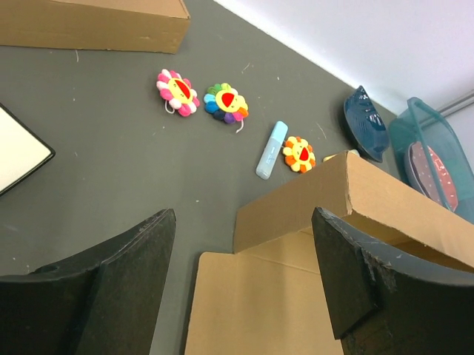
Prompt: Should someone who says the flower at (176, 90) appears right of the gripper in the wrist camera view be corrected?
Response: yes

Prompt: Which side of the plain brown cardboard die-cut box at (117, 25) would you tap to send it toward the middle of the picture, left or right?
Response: left

